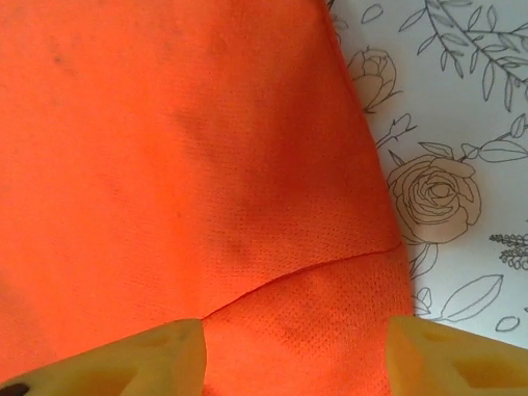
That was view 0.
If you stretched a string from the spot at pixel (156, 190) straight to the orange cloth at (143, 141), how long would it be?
approx. 0.020 meters
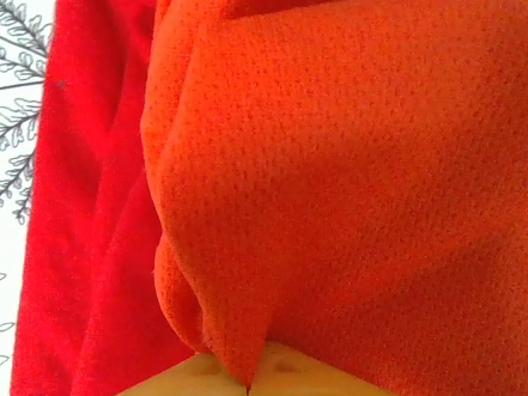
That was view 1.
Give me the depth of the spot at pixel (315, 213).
approx. 0.080 meters
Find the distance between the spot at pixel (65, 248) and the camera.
approx. 0.109 meters
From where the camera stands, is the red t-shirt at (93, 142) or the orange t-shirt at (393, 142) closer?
the orange t-shirt
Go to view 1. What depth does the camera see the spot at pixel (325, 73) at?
approx. 0.075 meters
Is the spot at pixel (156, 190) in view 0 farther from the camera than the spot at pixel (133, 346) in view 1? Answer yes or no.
yes
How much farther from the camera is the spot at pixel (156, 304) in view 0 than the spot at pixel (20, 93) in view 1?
0.056 meters
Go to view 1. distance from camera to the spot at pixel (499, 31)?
approx. 0.080 meters
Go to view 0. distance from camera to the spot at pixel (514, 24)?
approx. 0.099 meters
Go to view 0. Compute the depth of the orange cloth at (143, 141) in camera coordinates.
approx. 0.160 meters
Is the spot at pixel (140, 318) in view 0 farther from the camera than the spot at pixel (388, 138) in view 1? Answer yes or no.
yes
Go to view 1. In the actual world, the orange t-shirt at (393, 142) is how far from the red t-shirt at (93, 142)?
approx. 0.068 meters
